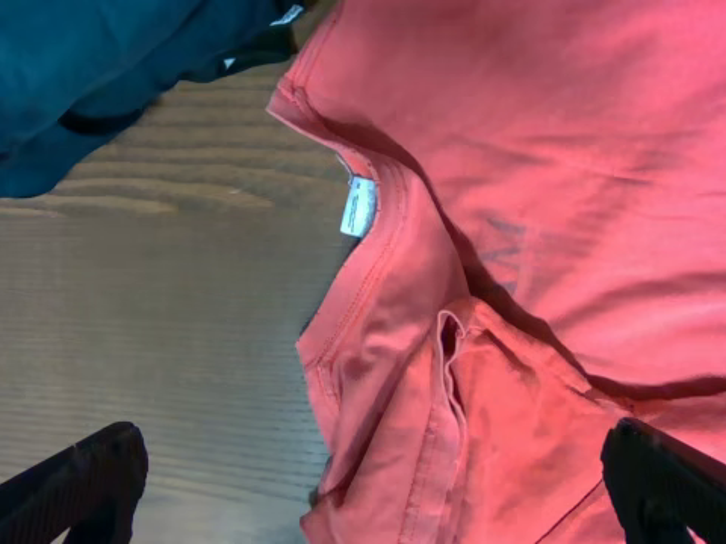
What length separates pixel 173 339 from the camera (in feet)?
1.006

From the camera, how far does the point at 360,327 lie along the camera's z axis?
0.913 ft

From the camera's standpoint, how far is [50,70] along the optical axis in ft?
0.612

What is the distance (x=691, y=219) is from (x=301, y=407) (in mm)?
239

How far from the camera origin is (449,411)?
267mm

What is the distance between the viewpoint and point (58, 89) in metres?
0.193

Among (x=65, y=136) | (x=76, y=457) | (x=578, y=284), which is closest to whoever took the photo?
(x=76, y=457)

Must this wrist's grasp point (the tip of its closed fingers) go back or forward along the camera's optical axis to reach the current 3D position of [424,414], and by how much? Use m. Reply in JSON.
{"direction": "forward", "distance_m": 0.177}

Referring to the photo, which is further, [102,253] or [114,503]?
[102,253]

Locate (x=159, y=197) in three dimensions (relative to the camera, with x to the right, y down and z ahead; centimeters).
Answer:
(-12.2, -4.5, 29.9)

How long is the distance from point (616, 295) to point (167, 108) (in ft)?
0.906

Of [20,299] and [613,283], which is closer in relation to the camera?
[613,283]

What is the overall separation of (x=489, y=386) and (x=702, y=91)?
0.188 metres

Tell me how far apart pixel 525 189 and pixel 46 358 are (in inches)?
12.50

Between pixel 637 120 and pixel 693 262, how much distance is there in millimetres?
80

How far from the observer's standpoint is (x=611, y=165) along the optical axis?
0.253 metres

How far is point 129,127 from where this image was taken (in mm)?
298

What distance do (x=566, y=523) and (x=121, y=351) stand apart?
0.287 metres

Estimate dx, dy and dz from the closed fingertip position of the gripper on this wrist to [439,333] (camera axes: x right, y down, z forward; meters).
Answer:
(0.040, -0.001, 0.171)

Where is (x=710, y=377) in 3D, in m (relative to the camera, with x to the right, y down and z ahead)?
(0.185, 0.056, 0.255)

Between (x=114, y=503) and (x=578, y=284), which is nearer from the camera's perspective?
(x=114, y=503)

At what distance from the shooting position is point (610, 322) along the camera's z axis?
0.854 feet

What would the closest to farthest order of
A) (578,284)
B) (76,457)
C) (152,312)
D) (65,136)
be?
1. (76,457)
2. (65,136)
3. (578,284)
4. (152,312)

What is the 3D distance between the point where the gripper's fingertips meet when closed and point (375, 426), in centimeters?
19.6

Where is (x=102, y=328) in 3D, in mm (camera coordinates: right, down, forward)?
(-165, 36, 315)

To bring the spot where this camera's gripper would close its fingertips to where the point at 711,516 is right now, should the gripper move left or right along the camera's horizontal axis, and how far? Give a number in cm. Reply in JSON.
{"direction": "right", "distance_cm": 4.6}

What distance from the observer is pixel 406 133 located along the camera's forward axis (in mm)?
270
